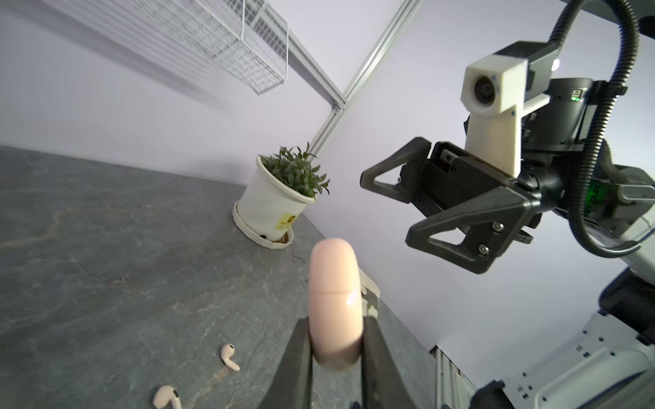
Prompt: How far away does pixel <72, 316> sit from the point where this was shot?
Response: ~228mm

Prompt: Need depth of pixel <178, 116> from the camera.
Response: ~498mm

Prompt: How far away from the viewer does pixel <218, 268> sit?
Response: ~395mm

